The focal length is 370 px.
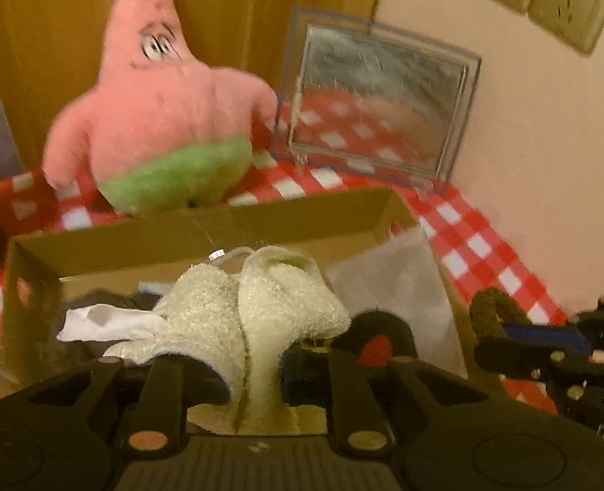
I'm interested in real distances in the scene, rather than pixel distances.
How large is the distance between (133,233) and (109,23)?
0.208 metres

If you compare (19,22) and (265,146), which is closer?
(19,22)

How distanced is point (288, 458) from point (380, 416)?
0.073 feet

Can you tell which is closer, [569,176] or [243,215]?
[243,215]

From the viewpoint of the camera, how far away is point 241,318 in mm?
125

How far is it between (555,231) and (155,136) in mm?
434

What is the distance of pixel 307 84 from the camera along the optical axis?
0.377 m

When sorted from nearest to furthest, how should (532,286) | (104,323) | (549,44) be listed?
(104,323) < (549,44) < (532,286)

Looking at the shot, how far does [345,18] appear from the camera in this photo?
0.340 metres

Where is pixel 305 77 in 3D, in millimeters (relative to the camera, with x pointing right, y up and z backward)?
(7, 179, -373)

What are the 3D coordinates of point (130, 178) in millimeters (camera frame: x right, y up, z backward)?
(-141, 56, -282)

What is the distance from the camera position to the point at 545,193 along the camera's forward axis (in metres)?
0.367

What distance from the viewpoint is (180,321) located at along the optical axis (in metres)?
0.118

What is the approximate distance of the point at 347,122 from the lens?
403 millimetres

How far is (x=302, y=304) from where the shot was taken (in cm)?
13.9

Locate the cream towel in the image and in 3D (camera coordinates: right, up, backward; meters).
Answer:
(268, 305), at (-0.012, -0.021, -0.129)

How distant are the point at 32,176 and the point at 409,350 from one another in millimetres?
436

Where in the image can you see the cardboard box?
(213, 225)

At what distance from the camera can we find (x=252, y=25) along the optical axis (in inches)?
15.64
